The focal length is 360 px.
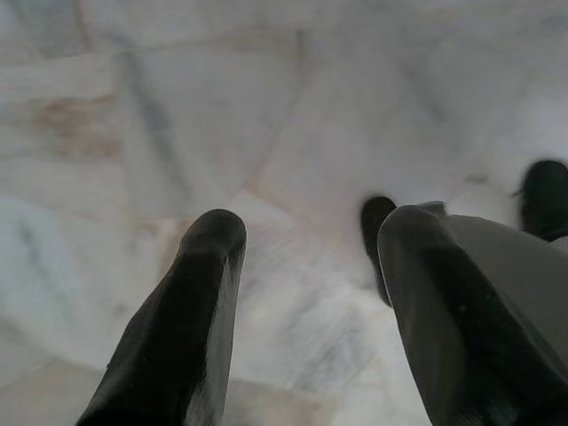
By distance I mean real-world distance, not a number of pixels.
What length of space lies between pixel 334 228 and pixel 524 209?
309 mm

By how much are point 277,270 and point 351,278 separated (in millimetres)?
135

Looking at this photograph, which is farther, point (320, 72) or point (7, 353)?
point (7, 353)

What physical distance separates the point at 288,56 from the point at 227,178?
0.233 m

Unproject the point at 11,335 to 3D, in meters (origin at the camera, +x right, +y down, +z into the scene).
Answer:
(-0.643, 0.281, 0.821)

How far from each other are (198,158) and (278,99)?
176mm

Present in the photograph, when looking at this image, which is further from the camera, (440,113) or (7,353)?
(7,353)

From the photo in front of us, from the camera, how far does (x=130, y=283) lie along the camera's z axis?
707 mm

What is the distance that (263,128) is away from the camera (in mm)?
616

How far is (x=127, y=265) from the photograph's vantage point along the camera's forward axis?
70.1 cm

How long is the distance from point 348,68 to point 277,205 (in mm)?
258

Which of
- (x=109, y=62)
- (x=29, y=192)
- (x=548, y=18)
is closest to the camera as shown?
(x=548, y=18)

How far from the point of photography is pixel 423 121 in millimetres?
574

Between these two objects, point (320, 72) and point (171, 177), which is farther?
point (171, 177)

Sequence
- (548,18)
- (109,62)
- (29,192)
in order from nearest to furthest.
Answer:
(548,18) → (109,62) → (29,192)

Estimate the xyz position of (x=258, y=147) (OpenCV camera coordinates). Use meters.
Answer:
(-0.047, -0.117, 0.623)

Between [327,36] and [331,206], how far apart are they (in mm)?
281

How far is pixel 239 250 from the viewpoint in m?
0.100

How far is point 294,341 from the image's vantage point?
2.194ft

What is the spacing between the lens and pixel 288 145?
2.016 feet

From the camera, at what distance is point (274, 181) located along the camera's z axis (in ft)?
2.059

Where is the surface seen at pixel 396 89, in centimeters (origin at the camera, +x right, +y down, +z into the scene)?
(17.9, -20.4, 57.4)

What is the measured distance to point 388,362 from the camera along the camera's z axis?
0.651 meters
